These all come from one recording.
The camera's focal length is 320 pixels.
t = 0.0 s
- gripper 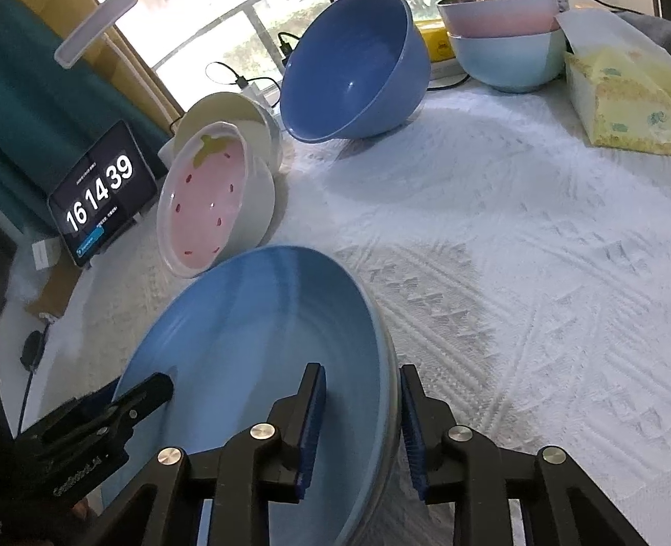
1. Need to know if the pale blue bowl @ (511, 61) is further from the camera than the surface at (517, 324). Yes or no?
Yes.
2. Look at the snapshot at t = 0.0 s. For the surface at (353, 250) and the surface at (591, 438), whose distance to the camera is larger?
surface at (353, 250)
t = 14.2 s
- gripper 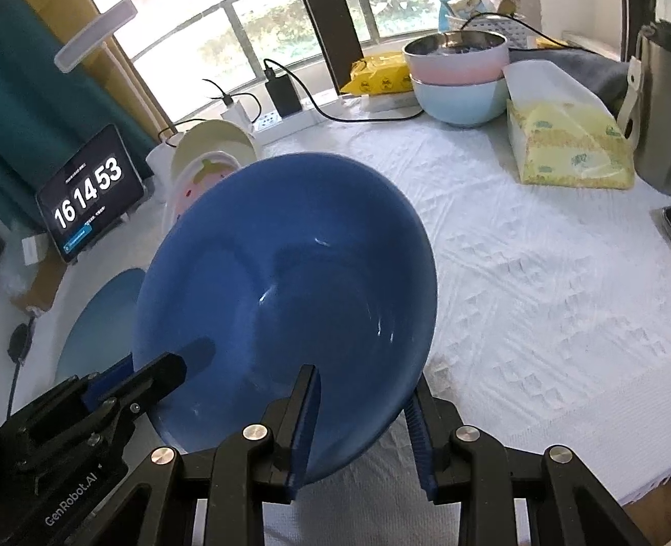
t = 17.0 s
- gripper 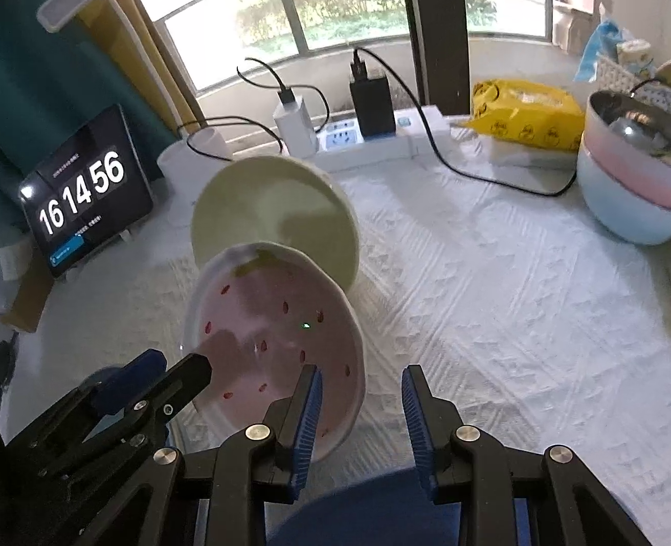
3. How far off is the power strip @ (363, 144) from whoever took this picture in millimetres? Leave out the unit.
310
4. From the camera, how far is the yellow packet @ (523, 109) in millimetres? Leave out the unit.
229
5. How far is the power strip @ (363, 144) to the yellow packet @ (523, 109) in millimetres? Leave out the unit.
169
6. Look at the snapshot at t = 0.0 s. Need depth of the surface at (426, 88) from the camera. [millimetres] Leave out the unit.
227
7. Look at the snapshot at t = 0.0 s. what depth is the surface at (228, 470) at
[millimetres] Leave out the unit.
60
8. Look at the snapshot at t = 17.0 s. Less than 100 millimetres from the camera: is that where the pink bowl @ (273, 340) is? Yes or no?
No.
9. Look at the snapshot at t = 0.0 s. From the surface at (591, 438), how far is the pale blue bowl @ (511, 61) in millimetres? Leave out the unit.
278
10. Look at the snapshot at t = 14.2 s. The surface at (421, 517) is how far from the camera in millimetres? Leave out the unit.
129
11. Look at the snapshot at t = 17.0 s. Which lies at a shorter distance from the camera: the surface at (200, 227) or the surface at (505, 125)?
surface at (200, 227)
